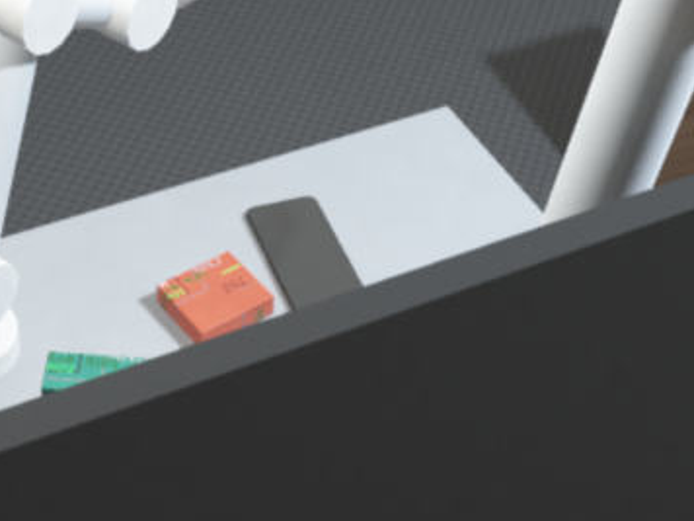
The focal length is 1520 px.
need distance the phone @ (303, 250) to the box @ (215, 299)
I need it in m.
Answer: 0.12 metres.
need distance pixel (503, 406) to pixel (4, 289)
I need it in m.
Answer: 0.69 metres.
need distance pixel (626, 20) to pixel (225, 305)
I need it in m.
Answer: 0.67 metres.
